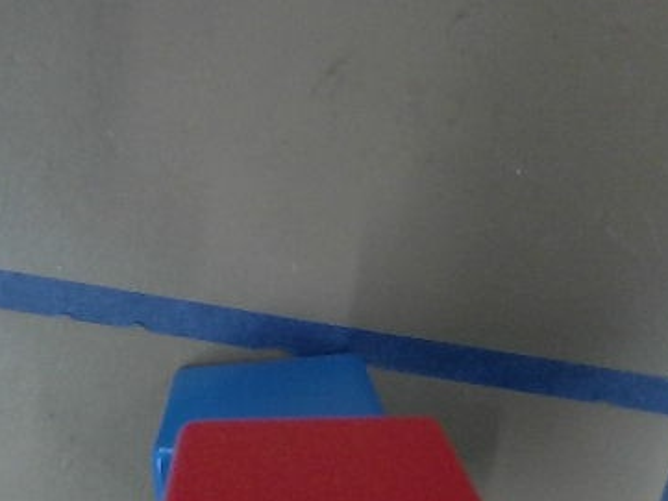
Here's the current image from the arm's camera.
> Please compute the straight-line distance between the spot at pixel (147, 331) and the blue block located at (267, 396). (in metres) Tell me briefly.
Around 0.040 m, point to point.
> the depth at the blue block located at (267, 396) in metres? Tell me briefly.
Maybe 0.194 m.
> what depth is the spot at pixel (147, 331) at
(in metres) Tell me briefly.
Depth: 0.214 m.
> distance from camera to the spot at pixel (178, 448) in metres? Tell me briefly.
Close to 0.151 m.
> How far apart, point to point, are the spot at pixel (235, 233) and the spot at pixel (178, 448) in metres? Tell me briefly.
Roughly 0.072 m in a straight line.
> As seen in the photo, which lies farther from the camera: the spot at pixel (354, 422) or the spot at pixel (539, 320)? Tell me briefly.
Probably the spot at pixel (539, 320).
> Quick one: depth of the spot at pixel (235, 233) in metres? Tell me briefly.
Depth: 0.211 m.
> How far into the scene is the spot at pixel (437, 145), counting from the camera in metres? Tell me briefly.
The depth is 0.212 m.
